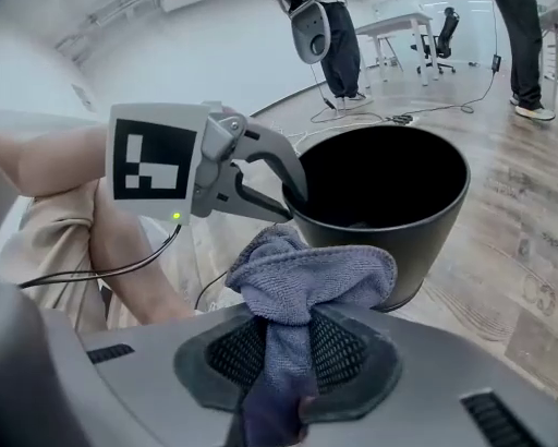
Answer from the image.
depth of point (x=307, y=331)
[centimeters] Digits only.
9.4

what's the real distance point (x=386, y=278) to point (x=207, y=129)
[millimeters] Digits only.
166

